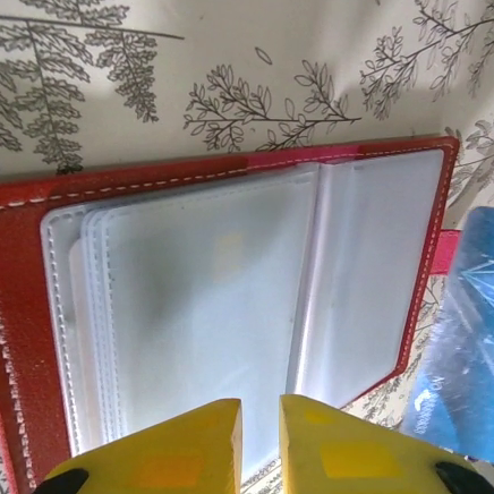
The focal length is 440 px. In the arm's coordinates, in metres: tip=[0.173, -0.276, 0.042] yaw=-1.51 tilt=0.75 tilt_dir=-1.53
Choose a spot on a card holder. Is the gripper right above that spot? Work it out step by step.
Card holder: at (255, 289)
Where the gripper would land: (209, 376)
Gap right in the picture ≈ 0.015 m
Gap up in the picture ≈ 0.018 m
Picture right, in the arm's axes = (cos(yaw), sin(yaw)) = (cos(-1.51), sin(-1.51)) = (0.061, -0.998)
Picture up, in the arm's axes = (-sin(yaw), cos(yaw)) = (0.998, 0.061)
Move = gap right × picture right + gap up × picture up = 0.015 × (0.061, -0.998) + 0.018 × (0.998, 0.061) = (0.019, -0.014) m
New position = tip + move = (0.173, -0.276) + (0.019, -0.014) = (0.192, -0.290) m
Length of the move = √(0.019² + (-0.014)²) = 0.024 m
Lined up (within 0.02 m)? 0.024 ≥ 0.02, so no
